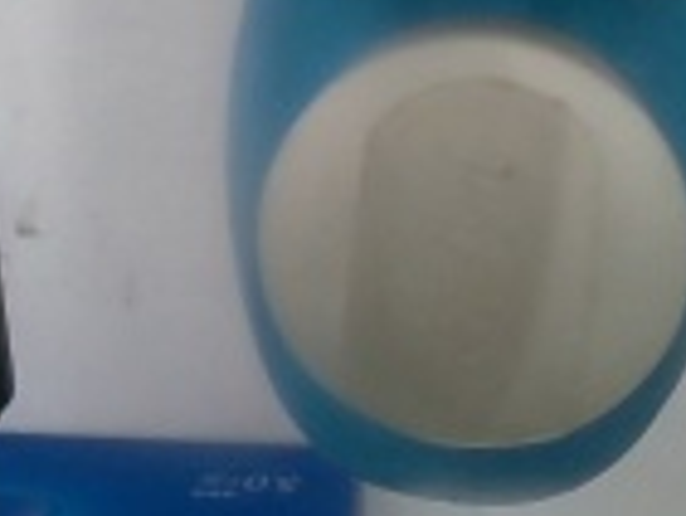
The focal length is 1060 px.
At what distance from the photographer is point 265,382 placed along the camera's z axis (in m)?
0.377

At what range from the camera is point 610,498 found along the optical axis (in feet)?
1.258

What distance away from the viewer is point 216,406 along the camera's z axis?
15.01 inches

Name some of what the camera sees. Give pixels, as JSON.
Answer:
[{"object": "white cap", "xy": [474, 265]}]

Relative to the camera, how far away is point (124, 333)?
0.375m

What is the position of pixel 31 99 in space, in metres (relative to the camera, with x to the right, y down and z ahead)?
(-0.104, -0.053, 0.351)

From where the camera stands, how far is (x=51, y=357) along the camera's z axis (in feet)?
1.244

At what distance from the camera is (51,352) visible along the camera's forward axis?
14.91 inches

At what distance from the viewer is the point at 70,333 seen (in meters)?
0.376

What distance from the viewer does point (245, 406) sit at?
0.381m

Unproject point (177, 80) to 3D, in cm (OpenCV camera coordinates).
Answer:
(-5.4, -5.9, 34.6)
